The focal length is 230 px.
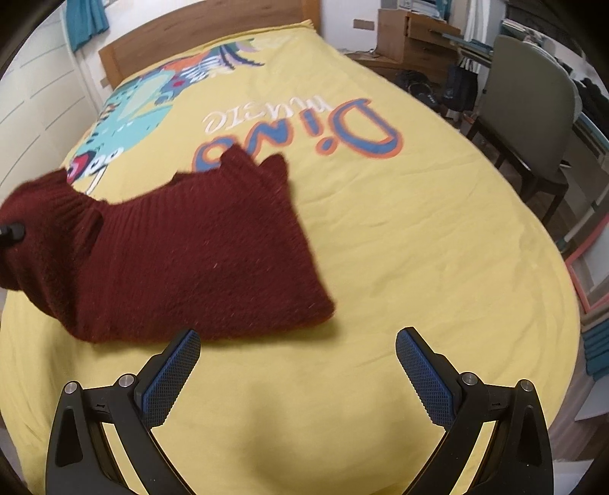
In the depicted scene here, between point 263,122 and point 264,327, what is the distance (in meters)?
0.370

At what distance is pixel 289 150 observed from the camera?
328 millimetres

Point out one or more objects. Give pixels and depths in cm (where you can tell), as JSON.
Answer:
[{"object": "dark red knitted garment", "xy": [190, 248], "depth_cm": 23.5}, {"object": "yellow bedspread", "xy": [380, 248], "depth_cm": 24.0}, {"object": "wooden headboard", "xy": [205, 34]}, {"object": "wooden desk", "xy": [414, 38]}, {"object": "grey-green chair", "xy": [529, 114]}]

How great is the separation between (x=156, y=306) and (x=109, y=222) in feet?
0.684

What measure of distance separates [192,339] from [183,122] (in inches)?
22.42

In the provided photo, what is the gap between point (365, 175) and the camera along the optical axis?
29.5cm

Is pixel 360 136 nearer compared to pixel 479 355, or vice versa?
pixel 479 355

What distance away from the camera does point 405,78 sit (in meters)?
1.077

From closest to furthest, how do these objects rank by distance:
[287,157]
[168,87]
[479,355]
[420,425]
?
[420,425], [479,355], [287,157], [168,87]

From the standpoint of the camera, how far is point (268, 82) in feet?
1.842

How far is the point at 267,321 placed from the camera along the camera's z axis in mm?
203

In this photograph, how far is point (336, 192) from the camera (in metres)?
0.281

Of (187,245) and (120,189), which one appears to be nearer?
(187,245)

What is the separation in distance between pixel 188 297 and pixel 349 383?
0.170 m

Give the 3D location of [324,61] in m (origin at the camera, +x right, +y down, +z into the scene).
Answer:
(0.096, -0.823, 0.709)

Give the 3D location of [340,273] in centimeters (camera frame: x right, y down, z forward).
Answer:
(3.9, 1.2, 23.0)

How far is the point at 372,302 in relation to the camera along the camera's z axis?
21.4 centimetres

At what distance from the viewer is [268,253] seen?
225 mm
